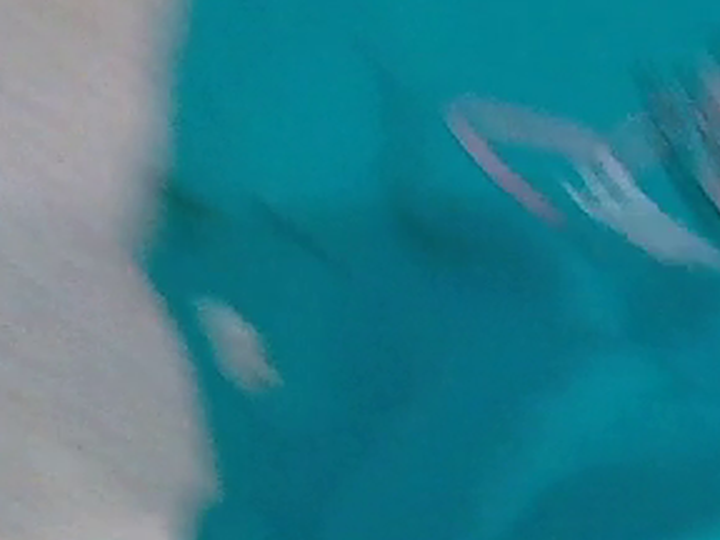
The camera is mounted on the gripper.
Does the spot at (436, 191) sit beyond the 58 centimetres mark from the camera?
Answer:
no
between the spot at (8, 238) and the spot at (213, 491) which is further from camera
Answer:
the spot at (8, 238)
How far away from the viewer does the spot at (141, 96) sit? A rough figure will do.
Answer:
45 centimetres
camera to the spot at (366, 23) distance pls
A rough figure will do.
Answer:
46 centimetres
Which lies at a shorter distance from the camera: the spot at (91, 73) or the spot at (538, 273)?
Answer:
the spot at (538, 273)
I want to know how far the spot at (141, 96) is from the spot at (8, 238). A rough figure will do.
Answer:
9 centimetres
